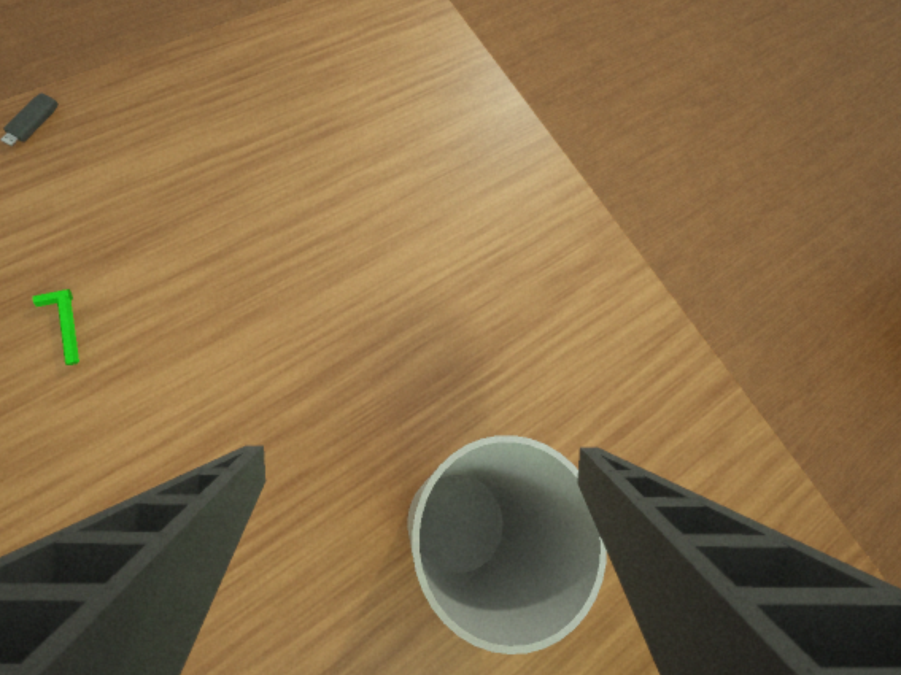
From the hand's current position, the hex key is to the left.
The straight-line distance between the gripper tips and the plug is 381 millimetres.
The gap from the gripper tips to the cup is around 218 millimetres.
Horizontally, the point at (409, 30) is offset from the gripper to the left.
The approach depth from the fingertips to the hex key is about 190 millimetres.
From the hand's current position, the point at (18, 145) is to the left.
